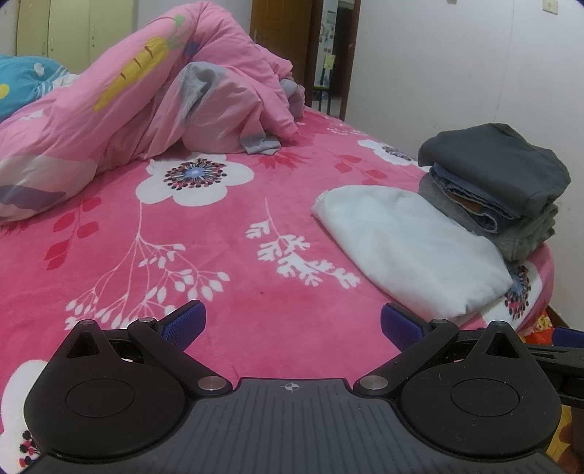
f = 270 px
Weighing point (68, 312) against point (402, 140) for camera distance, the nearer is point (68, 312).
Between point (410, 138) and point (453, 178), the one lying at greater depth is point (410, 138).
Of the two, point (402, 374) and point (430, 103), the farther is point (430, 103).
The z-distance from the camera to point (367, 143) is 29.9 inches.
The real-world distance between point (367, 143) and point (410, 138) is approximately 36.6 inches.
